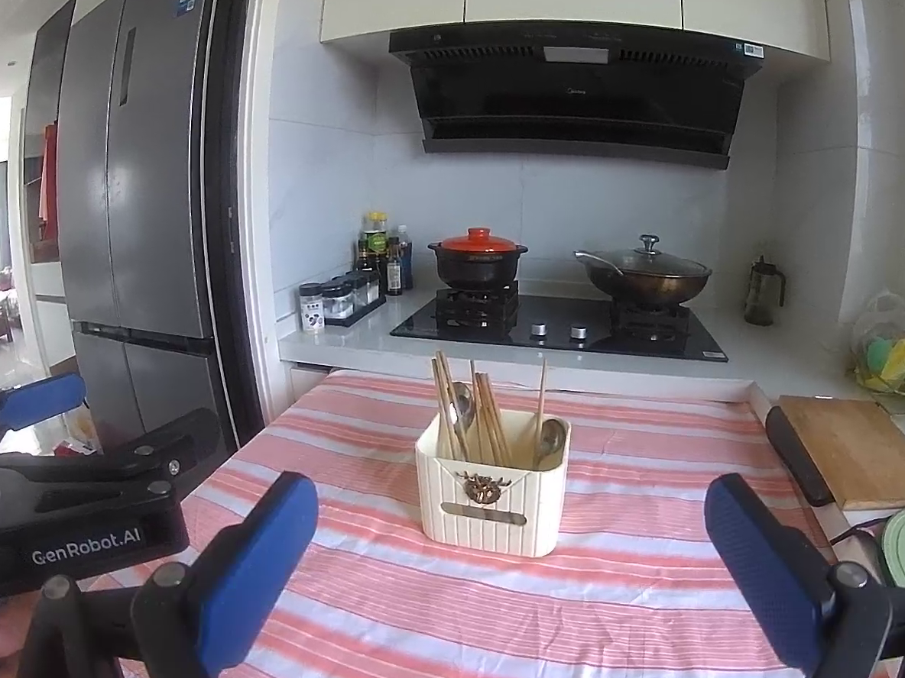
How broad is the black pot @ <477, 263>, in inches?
It measures about 7.9 in.
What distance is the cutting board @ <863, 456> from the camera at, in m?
That's 0.519 m.
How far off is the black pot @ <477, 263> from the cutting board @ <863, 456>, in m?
Roughly 0.898 m in a straight line.
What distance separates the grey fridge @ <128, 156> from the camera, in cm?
I'd say 85.5 cm.
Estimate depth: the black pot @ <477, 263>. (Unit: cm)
Looks like 110.6 cm.
